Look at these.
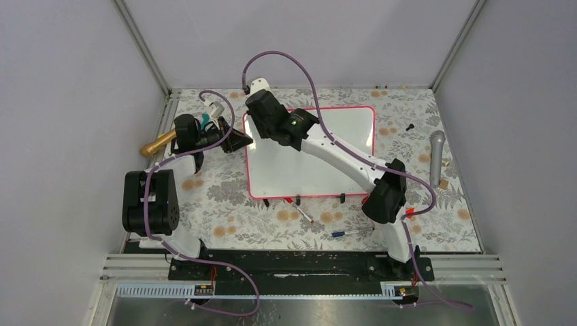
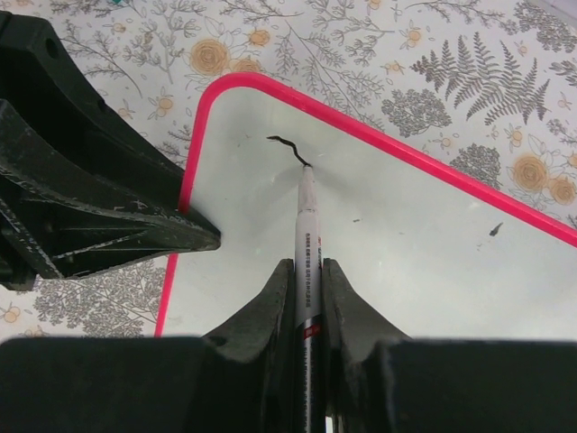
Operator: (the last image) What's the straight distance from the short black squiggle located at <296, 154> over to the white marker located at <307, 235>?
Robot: About 5 centimeters.
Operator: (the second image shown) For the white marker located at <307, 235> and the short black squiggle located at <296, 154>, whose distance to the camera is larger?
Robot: The short black squiggle.
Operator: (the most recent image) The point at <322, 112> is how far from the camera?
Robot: About 16 centimeters.
